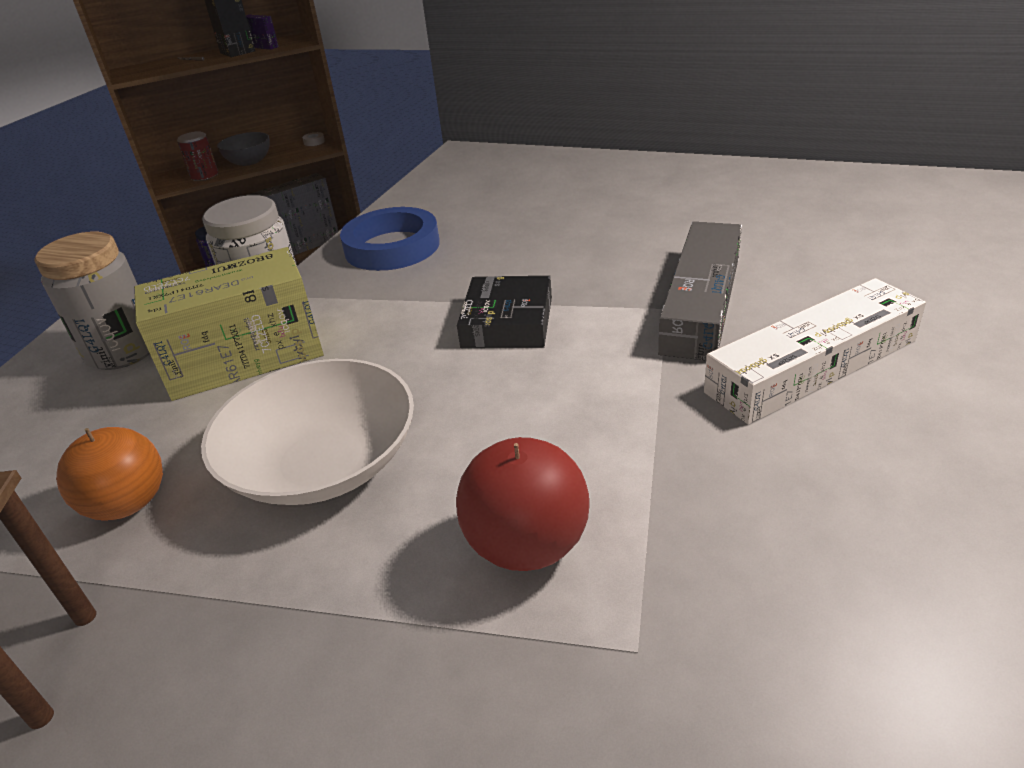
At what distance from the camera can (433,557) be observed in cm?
48.2

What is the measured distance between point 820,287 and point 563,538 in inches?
15.94

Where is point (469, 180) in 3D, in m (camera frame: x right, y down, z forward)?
(-0.054, -0.259, 0.970)

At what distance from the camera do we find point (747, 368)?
1.797ft

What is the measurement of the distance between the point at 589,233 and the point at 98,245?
1.546 feet

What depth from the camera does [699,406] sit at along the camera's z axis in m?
0.577

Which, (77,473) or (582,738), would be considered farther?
(77,473)

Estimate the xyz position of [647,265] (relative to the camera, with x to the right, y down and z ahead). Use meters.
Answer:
(0.135, -0.118, 0.756)

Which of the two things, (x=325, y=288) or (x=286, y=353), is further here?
(x=325, y=288)

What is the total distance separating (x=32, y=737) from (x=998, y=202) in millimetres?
939

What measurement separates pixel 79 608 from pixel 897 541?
49.4cm

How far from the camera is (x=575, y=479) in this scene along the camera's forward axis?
1.448ft

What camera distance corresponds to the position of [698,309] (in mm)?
614

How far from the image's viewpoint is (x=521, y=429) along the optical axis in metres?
0.573

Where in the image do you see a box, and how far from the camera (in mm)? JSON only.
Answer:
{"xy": [811, 349], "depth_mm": 559}

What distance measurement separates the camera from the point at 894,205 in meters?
0.812

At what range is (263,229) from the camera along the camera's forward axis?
677 millimetres

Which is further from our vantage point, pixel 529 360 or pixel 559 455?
pixel 529 360
